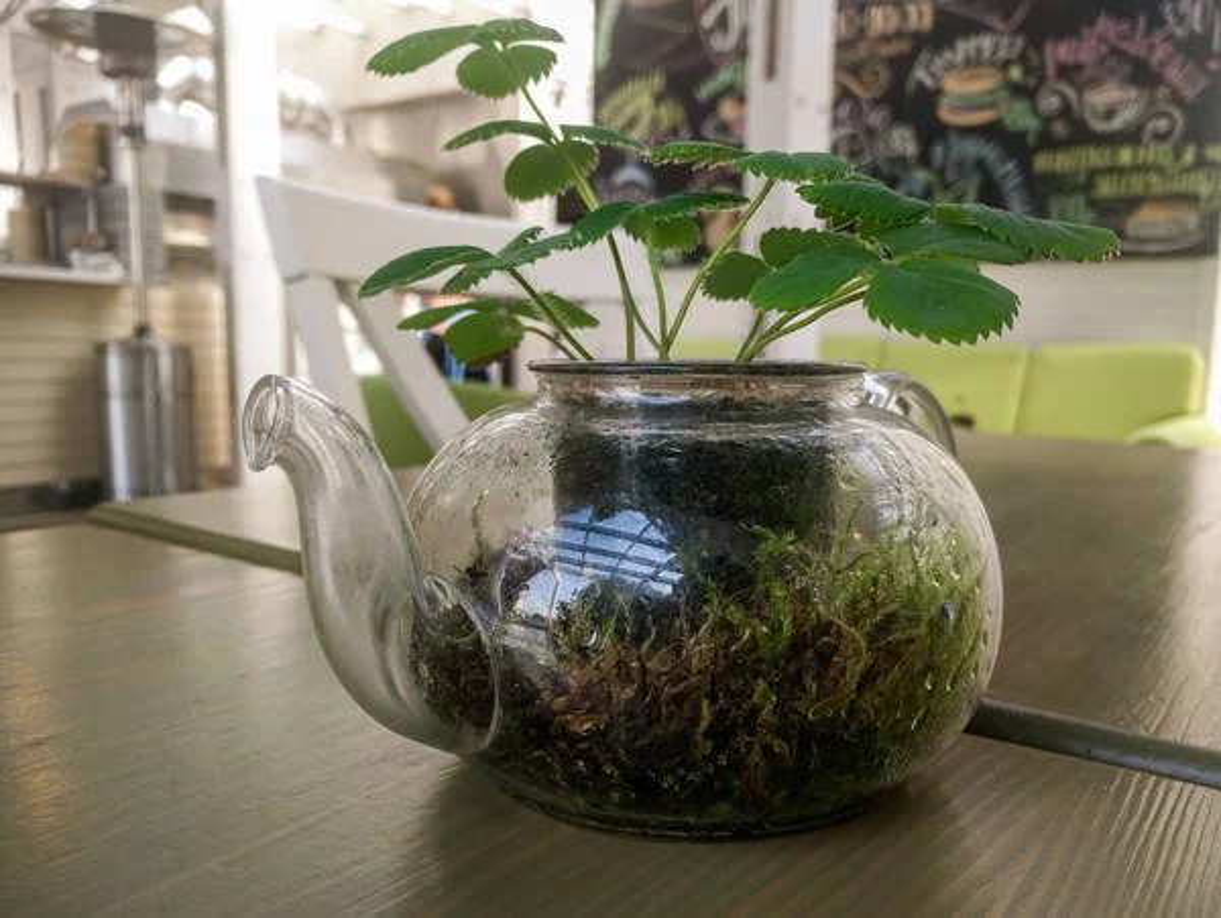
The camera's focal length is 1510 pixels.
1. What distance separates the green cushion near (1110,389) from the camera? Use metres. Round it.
Close to 4.8 m.
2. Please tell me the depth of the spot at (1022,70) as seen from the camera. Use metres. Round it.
Approximately 5.1 m.
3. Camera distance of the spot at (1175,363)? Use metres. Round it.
The camera is 4.6 m from the spot at (1175,363).
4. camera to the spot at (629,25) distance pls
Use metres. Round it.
The depth is 6.1 m.
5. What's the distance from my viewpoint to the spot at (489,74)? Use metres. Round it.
1.4 m.
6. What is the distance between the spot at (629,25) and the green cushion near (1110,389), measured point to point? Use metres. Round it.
My estimate is 2.5 m.
